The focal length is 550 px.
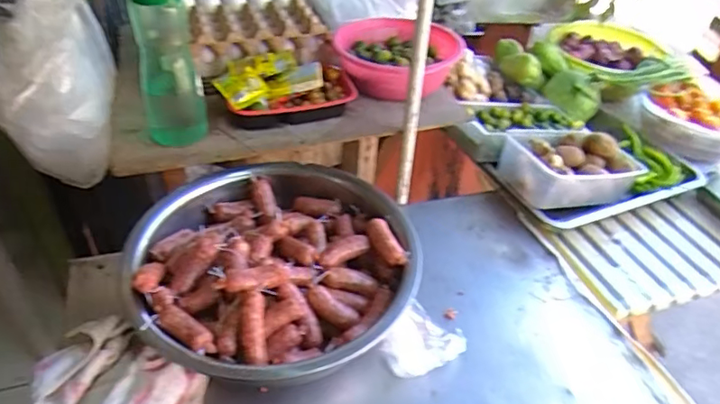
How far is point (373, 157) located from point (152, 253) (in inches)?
18.15

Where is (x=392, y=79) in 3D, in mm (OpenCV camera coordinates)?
(55, -212, 947)

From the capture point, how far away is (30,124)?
0.817 metres

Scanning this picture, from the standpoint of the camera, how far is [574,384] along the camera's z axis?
2.371ft

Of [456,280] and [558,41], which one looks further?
[558,41]

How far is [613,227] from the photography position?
3.182 feet

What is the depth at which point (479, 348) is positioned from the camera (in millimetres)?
763

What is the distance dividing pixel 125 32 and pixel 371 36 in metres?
0.515

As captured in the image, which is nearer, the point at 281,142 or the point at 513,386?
the point at 513,386

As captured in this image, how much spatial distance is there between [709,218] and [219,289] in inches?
35.04

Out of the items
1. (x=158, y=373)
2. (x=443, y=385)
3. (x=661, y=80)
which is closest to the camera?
(x=158, y=373)

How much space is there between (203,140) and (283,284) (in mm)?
317

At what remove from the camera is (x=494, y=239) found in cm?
93.4

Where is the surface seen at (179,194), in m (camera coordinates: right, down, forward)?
(-0.265, -0.011, 0.801)

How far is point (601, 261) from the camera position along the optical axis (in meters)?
0.921

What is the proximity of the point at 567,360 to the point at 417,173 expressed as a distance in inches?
37.10

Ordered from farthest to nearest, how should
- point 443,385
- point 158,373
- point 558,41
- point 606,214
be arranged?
1. point 558,41
2. point 606,214
3. point 443,385
4. point 158,373

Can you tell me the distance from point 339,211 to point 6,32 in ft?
1.815

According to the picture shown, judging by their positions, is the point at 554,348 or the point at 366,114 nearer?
the point at 554,348

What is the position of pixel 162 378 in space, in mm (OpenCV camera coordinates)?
(-228, 204, 634)

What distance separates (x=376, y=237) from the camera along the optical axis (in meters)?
0.740

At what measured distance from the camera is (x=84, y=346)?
0.646 metres

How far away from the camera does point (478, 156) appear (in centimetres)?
101.4
